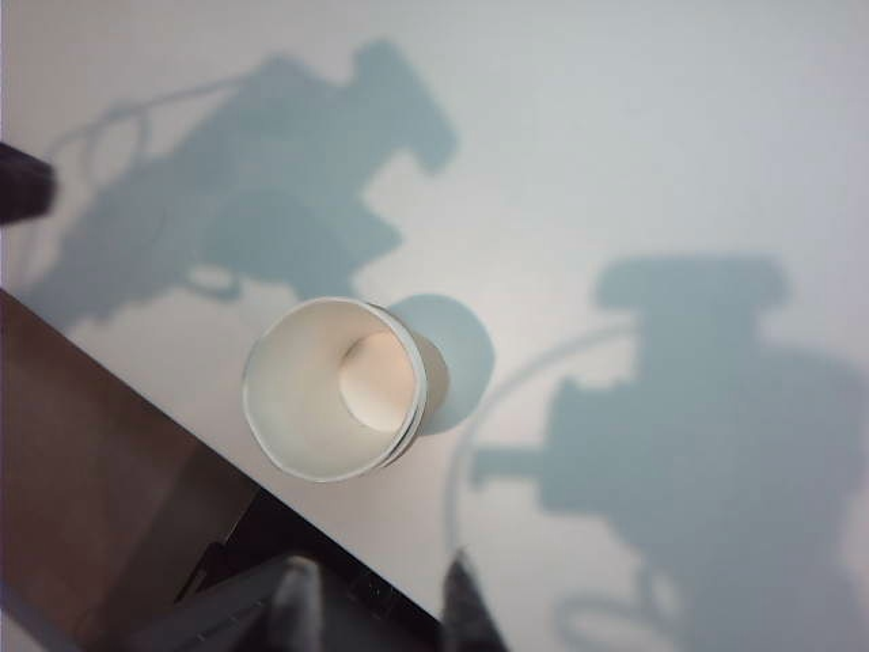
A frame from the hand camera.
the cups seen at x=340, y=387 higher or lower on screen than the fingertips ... Higher.
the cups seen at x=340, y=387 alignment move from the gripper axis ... 51 mm left, 123 mm down.
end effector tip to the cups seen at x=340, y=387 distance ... 243 mm.
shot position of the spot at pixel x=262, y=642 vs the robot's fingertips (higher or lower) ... Lower.
